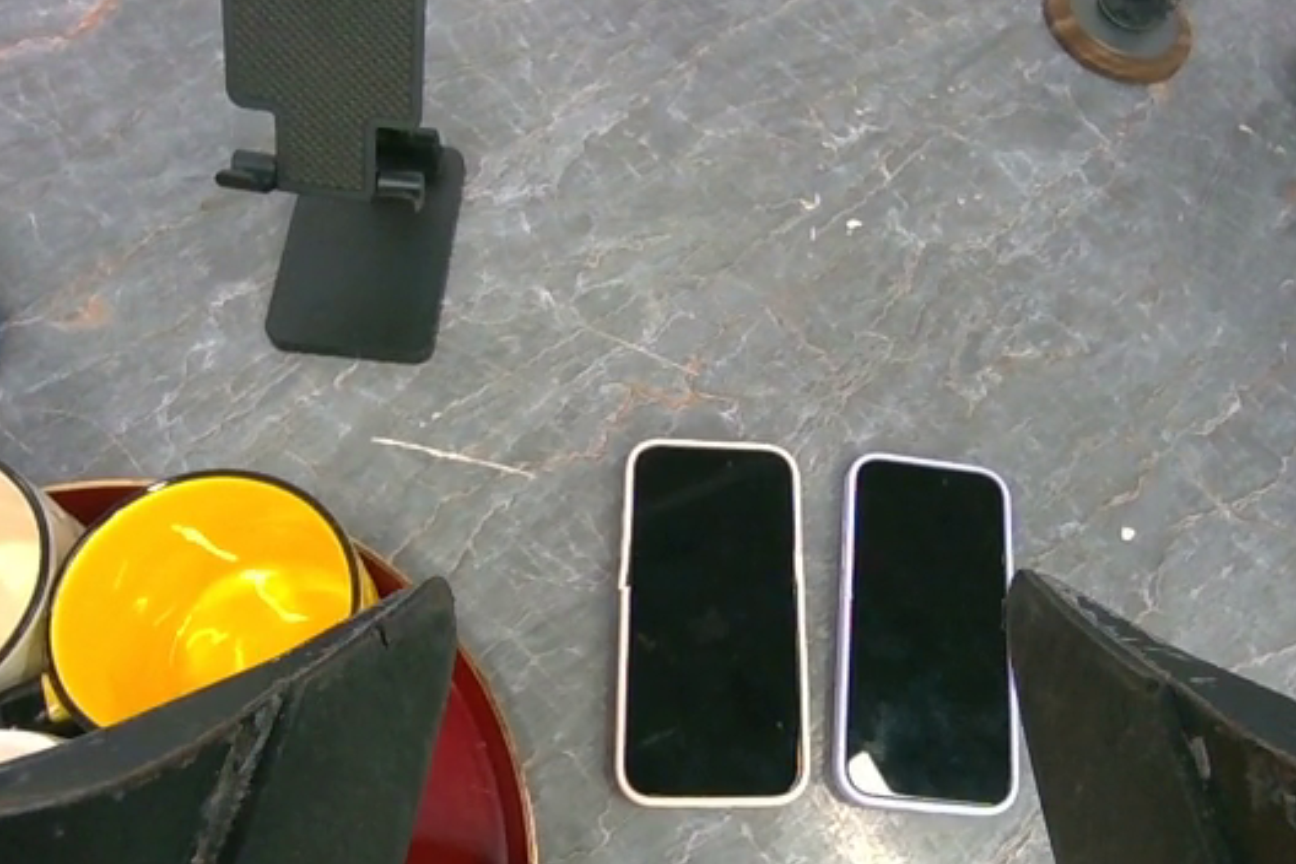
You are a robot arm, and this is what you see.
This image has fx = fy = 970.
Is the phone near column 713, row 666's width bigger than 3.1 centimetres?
yep
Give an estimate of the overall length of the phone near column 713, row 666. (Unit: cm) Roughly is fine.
15 centimetres
